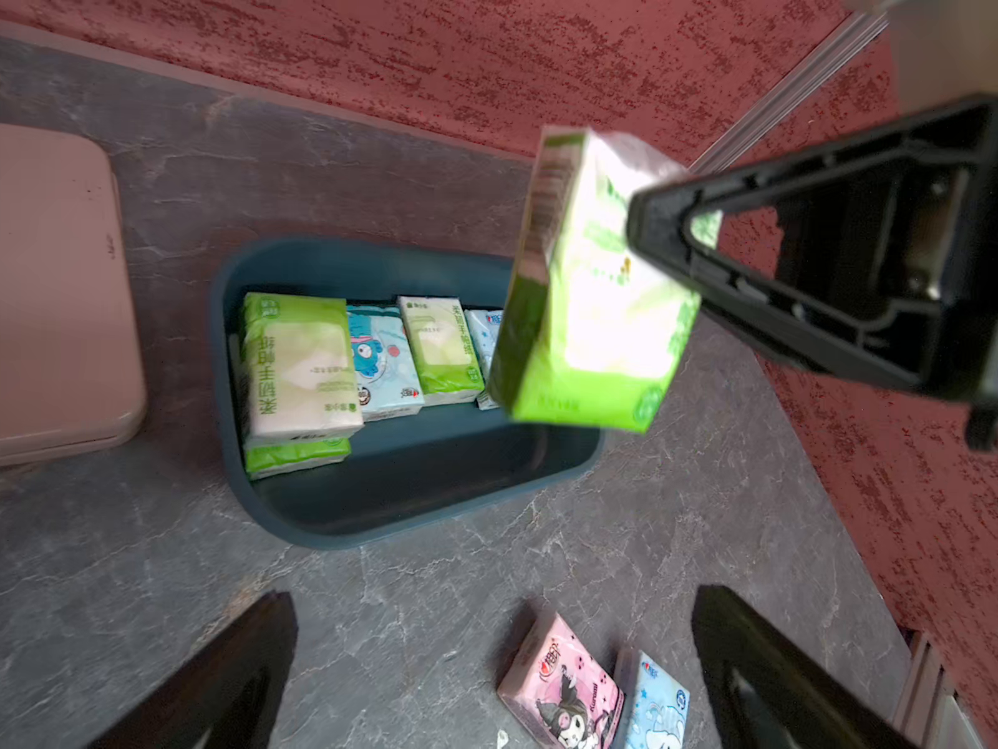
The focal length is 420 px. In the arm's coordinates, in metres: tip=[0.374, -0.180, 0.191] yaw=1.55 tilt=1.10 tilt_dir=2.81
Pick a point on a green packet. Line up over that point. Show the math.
Green packet: at (597, 316)
Where the gripper would land: (321, 629)
Offset right in the image ≈ 0.016 m
Offset up in the image ≈ 0.065 m
Image right, in the arm's axes = (cos(yaw), sin(yaw)) = (cos(1.55), sin(1.55)) = (0.021, 1.000)
Image up, in the arm's axes = (-sin(yaw), cos(yaw)) = (-1.000, 0.021)
Move = offset right · image right + offset up · image up = 0.016 · (0.021, 1.000) + 0.065 · (-1.000, 0.021) = (-0.065, 0.017) m
Target = tip + move = (0.374, -0.180) + (-0.065, 0.017) = (0.309, -0.163) m
Distance to move = √((-0.065)² + 0.017²) = 0.067 m
Already lined up (within 0.02 m)? 0.067 ≥ 0.02, so no
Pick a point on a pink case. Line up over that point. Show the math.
Pink case: at (28, 360)
Where the gripper would land: (321, 629)
Offset right in the image ≈ -0.151 m
Offset up in the image ≈ 0.093 m
Image right, in the arm's axes = (cos(yaw), sin(yaw)) = (cos(1.55), sin(1.55)) = (0.021, 1.000)
Image up, in the arm's axes = (-sin(yaw), cos(yaw)) = (-1.000, 0.021)
Move = offset right · image right + offset up · image up = -0.151 · (0.021, 1.000) + 0.093 · (-1.000, 0.021) = (-0.096, -0.149) m
Target = tip + move = (0.374, -0.180) + (-0.096, -0.149) = (0.278, -0.329) m
Distance to move = √((-0.096)² + (-0.149)²) = 0.177 m
Already lined up (within 0.02 m)? 0.177 ≥ 0.02, so no
